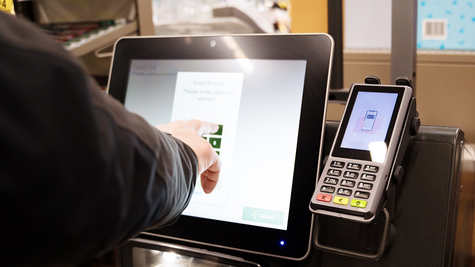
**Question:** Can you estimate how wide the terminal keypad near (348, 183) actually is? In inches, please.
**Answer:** 2.8 inches

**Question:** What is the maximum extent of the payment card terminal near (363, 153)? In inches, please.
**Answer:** 6.7 inches

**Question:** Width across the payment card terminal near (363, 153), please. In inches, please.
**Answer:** 3.0 inches

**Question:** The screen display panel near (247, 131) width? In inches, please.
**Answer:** 13.5 inches

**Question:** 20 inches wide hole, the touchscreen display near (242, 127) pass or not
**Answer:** yes

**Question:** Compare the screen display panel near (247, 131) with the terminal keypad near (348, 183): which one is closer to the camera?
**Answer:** the terminal keypad

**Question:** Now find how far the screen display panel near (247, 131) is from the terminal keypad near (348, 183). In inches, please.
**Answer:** 7.2 inches

